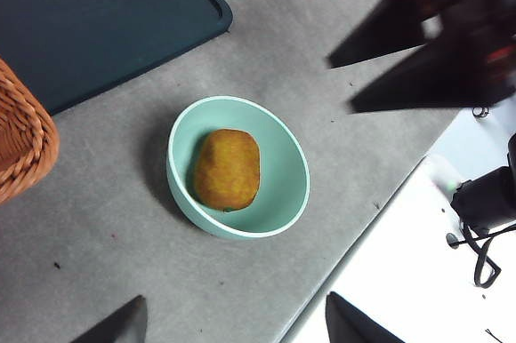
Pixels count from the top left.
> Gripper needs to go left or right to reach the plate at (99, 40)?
Left
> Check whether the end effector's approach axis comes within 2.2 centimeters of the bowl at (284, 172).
No
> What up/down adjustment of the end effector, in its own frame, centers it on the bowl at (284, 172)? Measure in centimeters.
Down 2.5 centimeters
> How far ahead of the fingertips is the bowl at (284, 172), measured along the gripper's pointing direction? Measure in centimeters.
Approximately 24.5 centimeters
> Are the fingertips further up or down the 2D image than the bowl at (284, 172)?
Down
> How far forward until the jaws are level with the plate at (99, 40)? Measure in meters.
Approximately 0.278 meters
